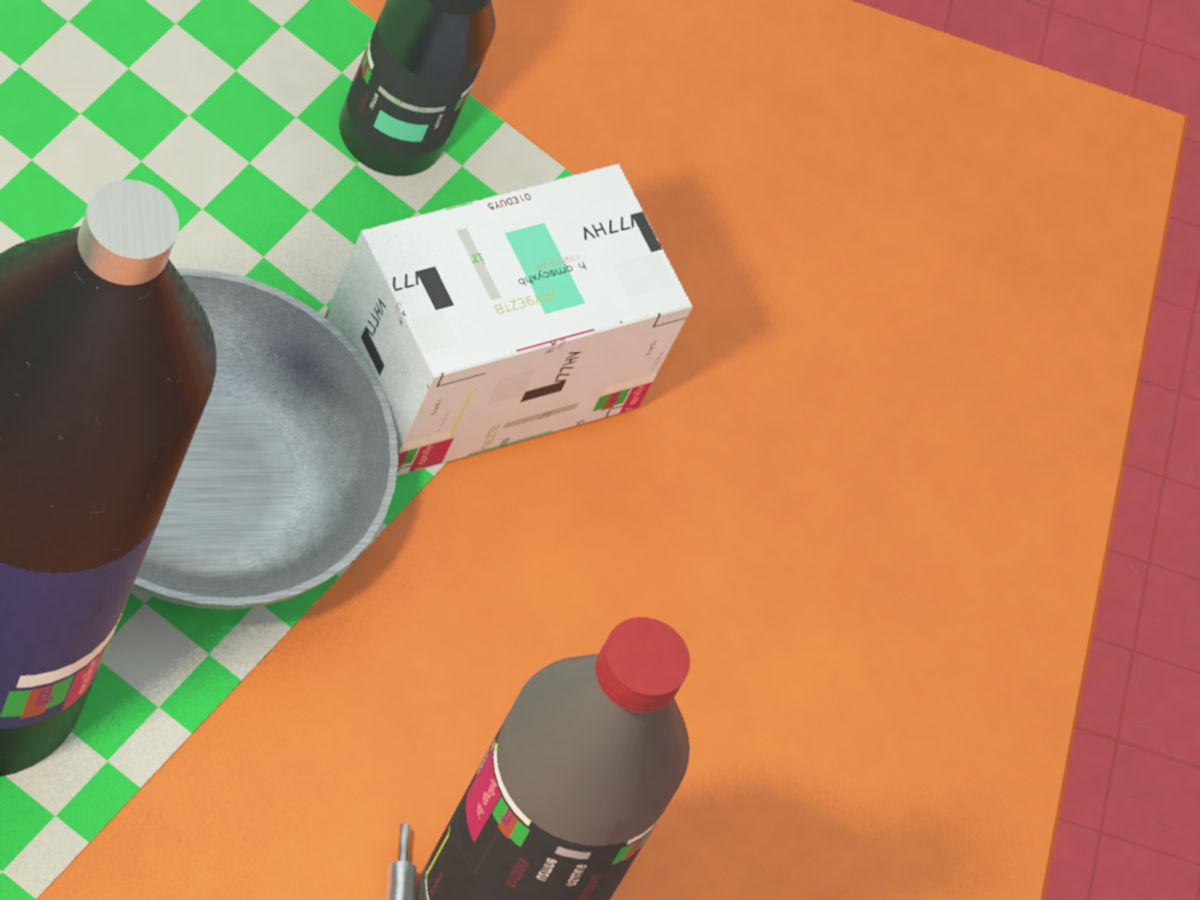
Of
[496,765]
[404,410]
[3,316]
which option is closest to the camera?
[3,316]

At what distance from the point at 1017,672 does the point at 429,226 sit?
0.957 feet

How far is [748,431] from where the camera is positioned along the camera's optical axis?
7.092ft

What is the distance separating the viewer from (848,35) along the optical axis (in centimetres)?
227.5

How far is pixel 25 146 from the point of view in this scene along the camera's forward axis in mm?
2136

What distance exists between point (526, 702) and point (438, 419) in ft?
0.666

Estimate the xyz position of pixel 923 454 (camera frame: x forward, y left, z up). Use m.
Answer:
(2.178, -0.128, -0.002)

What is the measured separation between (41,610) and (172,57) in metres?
0.360

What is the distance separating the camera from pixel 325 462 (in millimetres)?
2087

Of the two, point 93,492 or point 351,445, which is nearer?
point 93,492

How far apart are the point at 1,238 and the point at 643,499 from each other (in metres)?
0.268

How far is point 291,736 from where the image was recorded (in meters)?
2.037

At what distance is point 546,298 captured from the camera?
6.792 ft

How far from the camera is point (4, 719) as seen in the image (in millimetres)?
1953

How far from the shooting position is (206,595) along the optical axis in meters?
2.037

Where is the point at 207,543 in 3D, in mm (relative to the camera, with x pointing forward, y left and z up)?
(2063, 148, -35)

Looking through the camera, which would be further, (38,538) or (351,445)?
(351,445)
